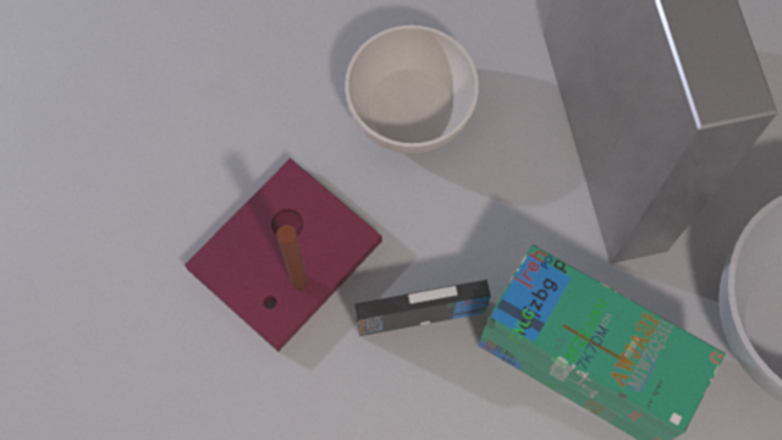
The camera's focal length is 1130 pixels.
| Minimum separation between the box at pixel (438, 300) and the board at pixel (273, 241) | 0.6 in |
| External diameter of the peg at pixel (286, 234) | 0.3 in |
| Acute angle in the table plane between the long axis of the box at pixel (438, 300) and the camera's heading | 79° |
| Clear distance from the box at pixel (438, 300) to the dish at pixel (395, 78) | 2.5 in |
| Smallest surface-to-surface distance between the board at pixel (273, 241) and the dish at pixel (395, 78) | 1.1 in |
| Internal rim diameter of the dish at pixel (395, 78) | 2.2 in |
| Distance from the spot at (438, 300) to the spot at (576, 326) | 2.3 in |
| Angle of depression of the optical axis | 71° |
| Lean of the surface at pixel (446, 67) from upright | 31° |
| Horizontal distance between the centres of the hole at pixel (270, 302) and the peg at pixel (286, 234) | 0.6 in |
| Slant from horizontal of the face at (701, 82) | 0° |
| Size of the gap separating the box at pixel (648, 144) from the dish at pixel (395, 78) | 1.6 in |
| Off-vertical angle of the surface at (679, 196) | 0° |
